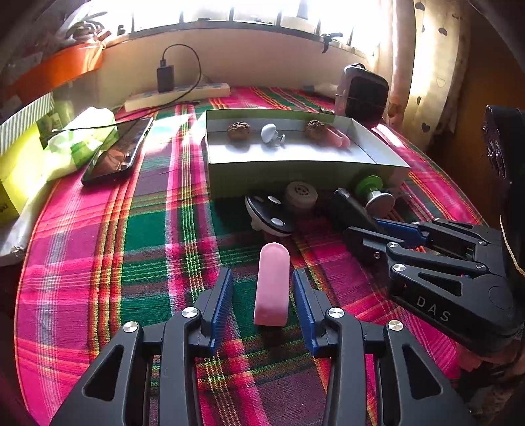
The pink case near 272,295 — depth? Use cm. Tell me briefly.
That's 10.1 cm.
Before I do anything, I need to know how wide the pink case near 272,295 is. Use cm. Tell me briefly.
Looks like 1.7 cm.
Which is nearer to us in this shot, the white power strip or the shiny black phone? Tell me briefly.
It's the shiny black phone.
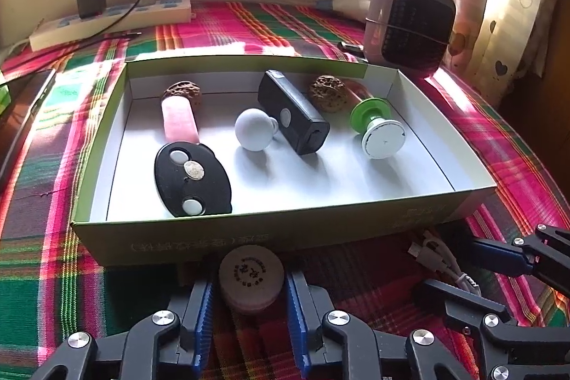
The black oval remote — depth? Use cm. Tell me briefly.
That's 13.2 cm.
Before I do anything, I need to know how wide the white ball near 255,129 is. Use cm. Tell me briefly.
Looks like 2.4 cm.
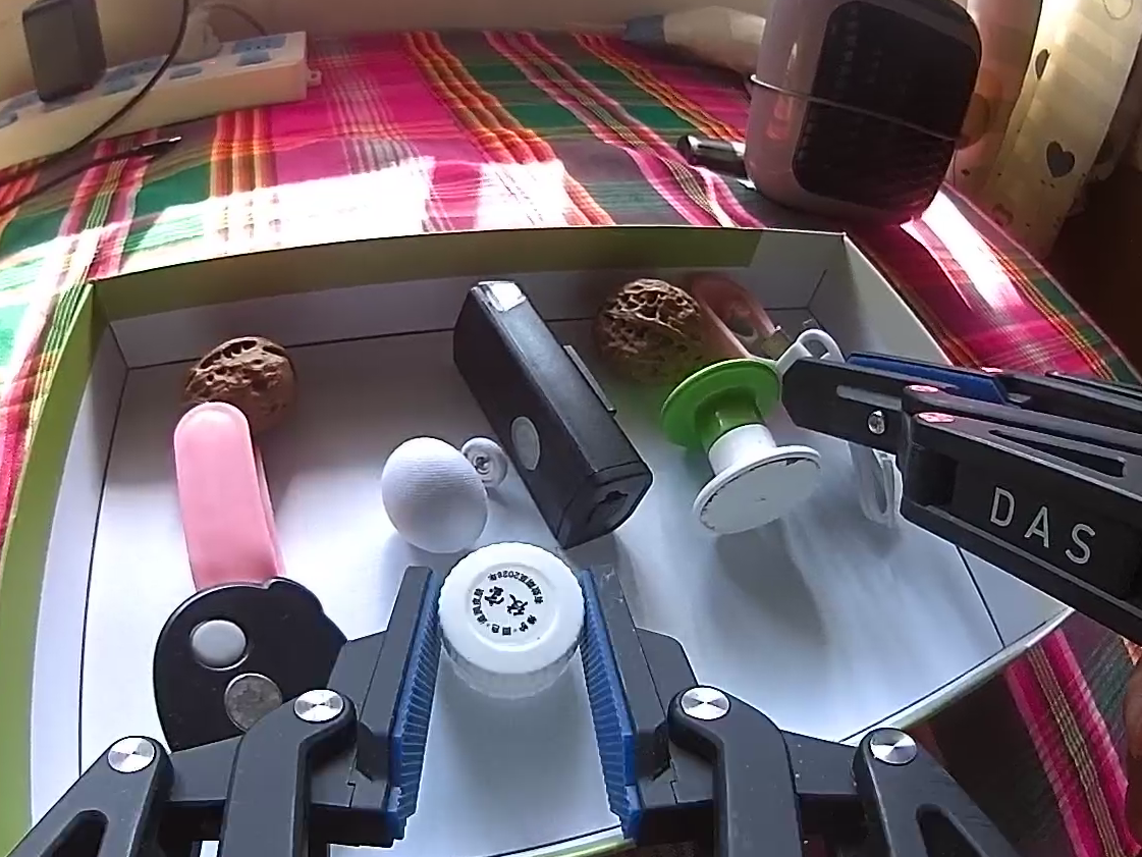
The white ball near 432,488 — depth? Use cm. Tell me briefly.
That's 12.7 cm.
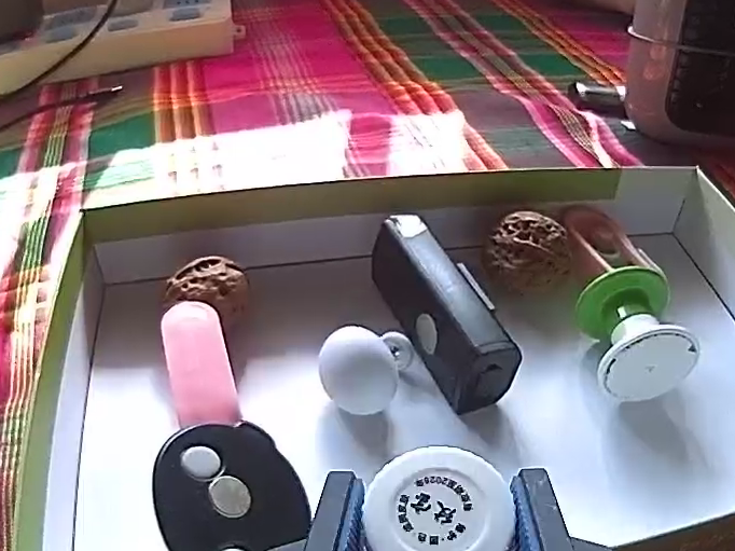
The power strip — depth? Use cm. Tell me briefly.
That's 35.8 cm.
